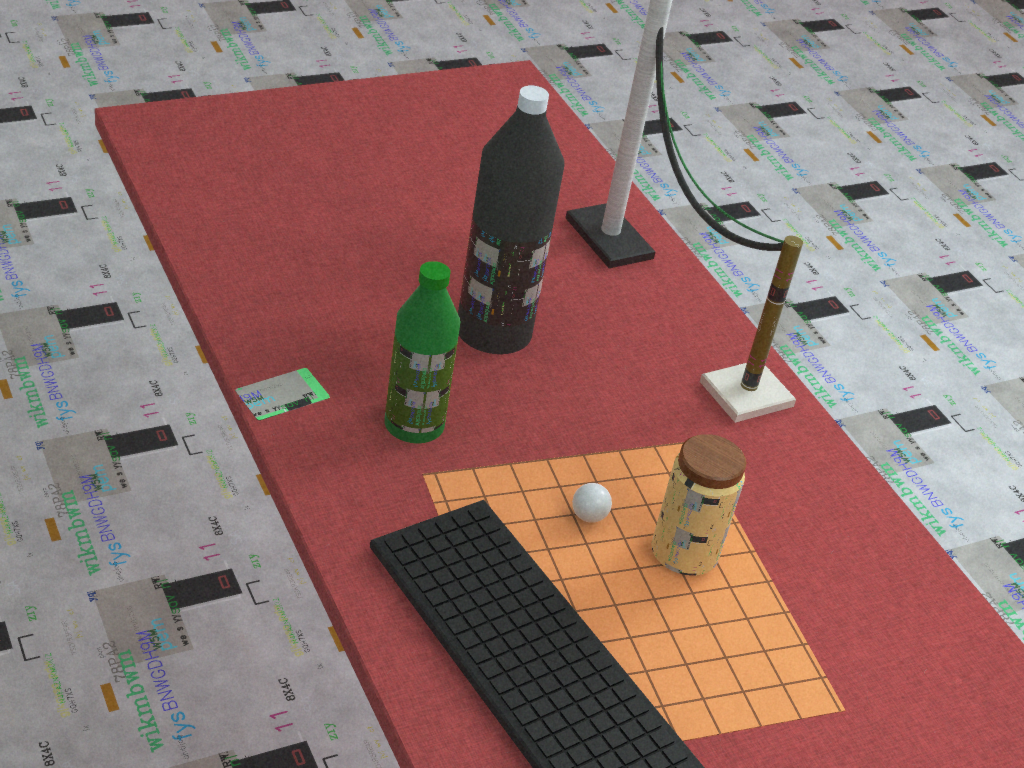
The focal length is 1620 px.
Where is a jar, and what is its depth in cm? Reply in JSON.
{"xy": [699, 504], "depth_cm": 153.0}
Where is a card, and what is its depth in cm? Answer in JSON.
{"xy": [282, 394], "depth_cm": 171.8}
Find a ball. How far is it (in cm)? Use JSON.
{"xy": [592, 502], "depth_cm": 161.0}
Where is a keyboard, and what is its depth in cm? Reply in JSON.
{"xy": [526, 646], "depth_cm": 147.9}
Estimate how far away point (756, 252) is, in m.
3.207
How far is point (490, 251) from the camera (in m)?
1.734
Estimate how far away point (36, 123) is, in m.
3.197
